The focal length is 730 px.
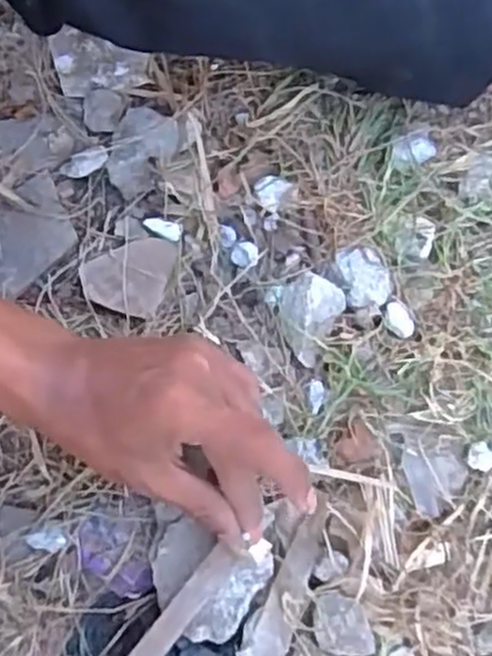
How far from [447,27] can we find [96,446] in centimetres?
27.7

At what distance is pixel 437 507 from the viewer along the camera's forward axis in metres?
0.41

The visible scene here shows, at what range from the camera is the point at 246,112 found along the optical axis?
0.47 m

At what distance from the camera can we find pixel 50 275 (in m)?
0.45

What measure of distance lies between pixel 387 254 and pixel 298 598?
0.635 ft

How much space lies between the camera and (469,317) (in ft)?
1.43

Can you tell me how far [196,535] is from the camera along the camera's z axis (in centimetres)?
39.7

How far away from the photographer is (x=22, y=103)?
1.571 ft

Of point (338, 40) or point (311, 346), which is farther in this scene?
point (311, 346)

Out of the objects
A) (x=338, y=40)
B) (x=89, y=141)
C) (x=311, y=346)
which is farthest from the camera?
(x=89, y=141)

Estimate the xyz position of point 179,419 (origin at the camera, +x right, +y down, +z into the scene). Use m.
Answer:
(-0.030, 0.039, 0.330)

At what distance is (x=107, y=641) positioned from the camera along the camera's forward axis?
39.3cm

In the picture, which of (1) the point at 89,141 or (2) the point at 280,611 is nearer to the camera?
(2) the point at 280,611

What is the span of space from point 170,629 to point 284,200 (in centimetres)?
24.5

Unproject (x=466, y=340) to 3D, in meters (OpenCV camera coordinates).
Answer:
(0.126, 0.006, 0.426)

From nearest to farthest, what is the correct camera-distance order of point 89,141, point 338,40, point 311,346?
point 338,40
point 311,346
point 89,141

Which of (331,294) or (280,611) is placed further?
(331,294)

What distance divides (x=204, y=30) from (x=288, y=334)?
0.582 feet

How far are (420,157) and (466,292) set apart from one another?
90 millimetres

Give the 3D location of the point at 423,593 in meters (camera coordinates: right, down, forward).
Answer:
(0.092, 0.135, 0.398)

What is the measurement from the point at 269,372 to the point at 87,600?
6.15 inches

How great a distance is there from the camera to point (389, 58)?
39.1cm

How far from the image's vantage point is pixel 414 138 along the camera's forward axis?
458mm
